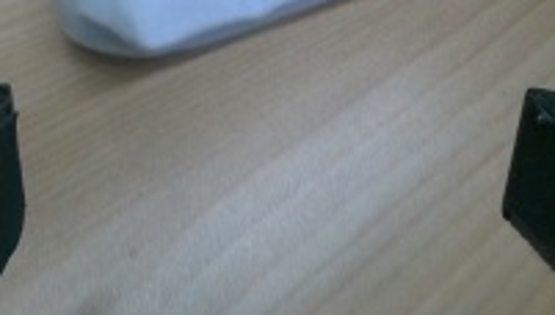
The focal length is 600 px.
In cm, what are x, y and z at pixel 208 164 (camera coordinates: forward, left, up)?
(16.0, 1.9, -0.2)

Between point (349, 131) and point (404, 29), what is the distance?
4.4 centimetres

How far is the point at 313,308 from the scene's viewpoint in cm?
14.7

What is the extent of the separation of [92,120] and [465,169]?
10.4 cm

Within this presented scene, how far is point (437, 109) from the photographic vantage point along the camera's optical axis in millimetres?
180

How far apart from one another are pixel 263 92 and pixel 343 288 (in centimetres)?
6.0

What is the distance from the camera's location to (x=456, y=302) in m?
0.153

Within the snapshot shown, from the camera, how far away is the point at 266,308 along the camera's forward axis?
14.5 centimetres

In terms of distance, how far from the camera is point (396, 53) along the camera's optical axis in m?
0.188

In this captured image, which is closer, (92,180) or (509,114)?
(92,180)

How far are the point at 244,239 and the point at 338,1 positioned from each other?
0.087m

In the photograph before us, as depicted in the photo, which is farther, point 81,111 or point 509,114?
point 509,114

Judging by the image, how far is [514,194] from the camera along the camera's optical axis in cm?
10.3

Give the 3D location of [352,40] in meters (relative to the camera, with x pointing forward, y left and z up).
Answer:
(0.188, -0.023, 0.037)

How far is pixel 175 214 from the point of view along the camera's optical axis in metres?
0.152

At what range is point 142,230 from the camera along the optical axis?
14.9 cm

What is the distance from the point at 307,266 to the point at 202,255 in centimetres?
2.6

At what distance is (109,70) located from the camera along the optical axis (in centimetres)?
16.9

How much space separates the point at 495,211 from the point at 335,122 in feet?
0.160

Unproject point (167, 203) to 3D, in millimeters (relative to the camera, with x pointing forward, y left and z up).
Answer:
(154, 29, -12)

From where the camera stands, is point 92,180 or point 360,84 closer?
point 92,180
